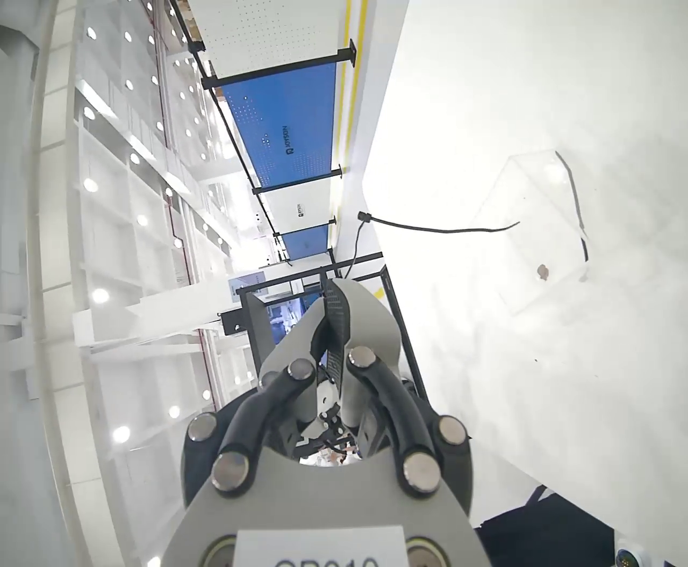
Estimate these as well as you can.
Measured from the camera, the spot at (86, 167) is 2.782 meters away.
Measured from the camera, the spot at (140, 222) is 3.595 meters away.
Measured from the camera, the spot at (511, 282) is 0.268 meters away.
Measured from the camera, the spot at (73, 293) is 2.225 meters away.
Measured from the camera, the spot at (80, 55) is 2.423 meters away.
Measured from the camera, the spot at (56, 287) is 2.200 meters away.
